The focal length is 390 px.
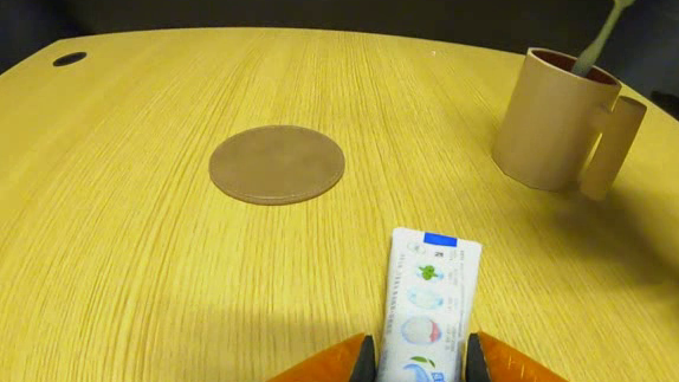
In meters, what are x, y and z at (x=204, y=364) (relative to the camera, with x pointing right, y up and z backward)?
(-0.061, -0.081, -0.138)

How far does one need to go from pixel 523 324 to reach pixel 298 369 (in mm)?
112

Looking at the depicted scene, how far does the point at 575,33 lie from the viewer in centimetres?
52.1

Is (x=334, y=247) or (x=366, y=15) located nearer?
(x=334, y=247)

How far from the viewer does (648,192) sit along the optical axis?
10.16 inches

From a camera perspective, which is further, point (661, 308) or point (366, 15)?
point (366, 15)

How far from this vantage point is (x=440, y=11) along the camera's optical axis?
1.679 ft

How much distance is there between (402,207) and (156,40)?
471 mm

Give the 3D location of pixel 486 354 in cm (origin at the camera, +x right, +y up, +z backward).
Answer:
(5.1, -6.9, -11.9)

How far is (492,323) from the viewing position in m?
0.159

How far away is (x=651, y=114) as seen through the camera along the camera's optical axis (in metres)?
0.439

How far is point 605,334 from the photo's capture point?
149 millimetres

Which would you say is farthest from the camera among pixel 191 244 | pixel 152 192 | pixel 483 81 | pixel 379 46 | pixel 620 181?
pixel 379 46

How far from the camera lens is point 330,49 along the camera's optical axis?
463 millimetres

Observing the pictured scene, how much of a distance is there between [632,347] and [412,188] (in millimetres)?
175

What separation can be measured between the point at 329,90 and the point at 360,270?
23.1 centimetres

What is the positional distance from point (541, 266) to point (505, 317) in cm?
4.9

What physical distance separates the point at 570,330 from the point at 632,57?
2.338ft

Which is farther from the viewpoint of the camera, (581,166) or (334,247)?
(581,166)

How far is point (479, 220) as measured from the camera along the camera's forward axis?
0.720ft

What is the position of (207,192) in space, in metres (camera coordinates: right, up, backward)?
(-0.082, -0.001, -0.225)

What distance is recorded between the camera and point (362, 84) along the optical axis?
0.374m

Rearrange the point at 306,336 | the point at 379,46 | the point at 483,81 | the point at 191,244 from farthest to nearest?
1. the point at 379,46
2. the point at 483,81
3. the point at 191,244
4. the point at 306,336
